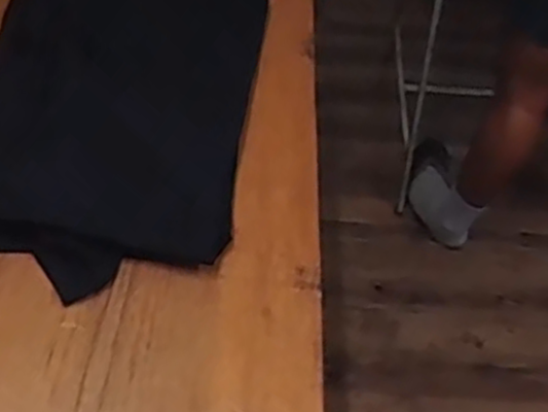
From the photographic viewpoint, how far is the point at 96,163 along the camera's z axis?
3.084 feet

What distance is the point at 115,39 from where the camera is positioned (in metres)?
1.352

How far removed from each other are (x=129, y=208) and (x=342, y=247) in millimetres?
1190

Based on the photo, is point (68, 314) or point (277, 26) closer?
point (68, 314)

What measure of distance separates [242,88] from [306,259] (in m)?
0.469

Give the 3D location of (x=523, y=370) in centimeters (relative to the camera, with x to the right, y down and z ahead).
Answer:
(58.6, 38.4, 186.7)

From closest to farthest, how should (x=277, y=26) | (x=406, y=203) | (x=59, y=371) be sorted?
(x=59, y=371) < (x=277, y=26) < (x=406, y=203)

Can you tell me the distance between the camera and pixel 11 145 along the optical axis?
941mm

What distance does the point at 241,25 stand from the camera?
137.7 cm

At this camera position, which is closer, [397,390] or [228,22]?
[228,22]

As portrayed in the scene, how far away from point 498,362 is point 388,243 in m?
0.413

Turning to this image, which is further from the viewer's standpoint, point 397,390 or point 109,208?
point 397,390

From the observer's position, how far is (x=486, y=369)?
1.862m

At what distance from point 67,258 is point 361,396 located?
97.9 cm

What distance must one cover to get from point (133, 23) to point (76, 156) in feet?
1.618

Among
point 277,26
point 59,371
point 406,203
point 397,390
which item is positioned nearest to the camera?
point 59,371

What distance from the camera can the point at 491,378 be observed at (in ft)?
6.092

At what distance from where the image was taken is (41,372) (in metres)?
0.883

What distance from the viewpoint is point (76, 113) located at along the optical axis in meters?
0.922

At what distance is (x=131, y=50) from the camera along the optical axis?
53.70 inches

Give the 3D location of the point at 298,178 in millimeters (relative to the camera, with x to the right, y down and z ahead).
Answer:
(34, -36, 1105)

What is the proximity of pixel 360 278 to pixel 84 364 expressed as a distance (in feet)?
3.948

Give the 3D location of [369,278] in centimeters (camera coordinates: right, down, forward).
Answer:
(24.0, 18.2, 201.7)
